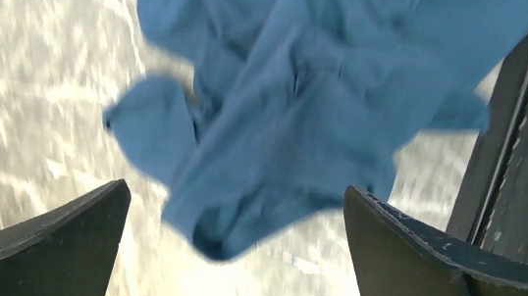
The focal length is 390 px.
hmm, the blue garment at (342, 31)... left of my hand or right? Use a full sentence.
In this image, the blue garment at (342, 31) sits on the gripper's right.
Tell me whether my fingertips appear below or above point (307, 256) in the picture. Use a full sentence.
The fingertips appear above point (307, 256) in the picture.
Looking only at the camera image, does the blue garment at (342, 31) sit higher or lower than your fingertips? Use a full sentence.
In the camera image, the blue garment at (342, 31) appears higher than the fingertips.
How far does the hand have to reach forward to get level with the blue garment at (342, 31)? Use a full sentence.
The forward distance from the fingertips along the tool axis to the blue garment at (342, 31) is 21 centimeters.
